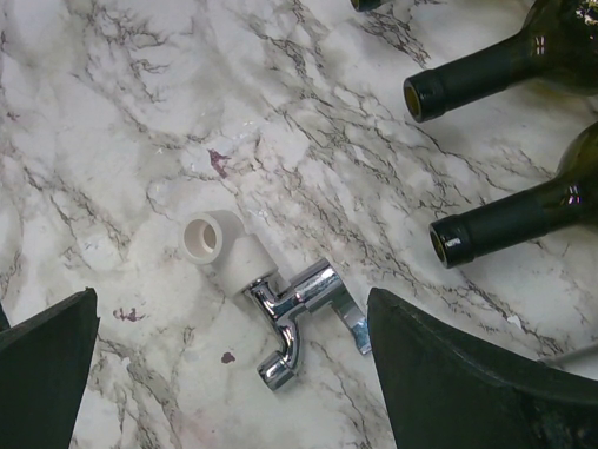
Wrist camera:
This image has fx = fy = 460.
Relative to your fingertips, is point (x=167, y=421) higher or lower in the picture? In the picture, point (x=167, y=421) appears lower than the fingertips.
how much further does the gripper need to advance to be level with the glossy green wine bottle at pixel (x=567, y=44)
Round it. Along the gripper's pointing direction, the glossy green wine bottle at pixel (x=567, y=44) lies ahead of the fingertips by 7 inches.
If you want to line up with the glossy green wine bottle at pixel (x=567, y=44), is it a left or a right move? The glossy green wine bottle at pixel (x=567, y=44) is positioned to the gripper's right.
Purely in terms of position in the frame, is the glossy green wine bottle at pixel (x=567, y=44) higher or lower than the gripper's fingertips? The glossy green wine bottle at pixel (x=567, y=44) is higher in the frame.
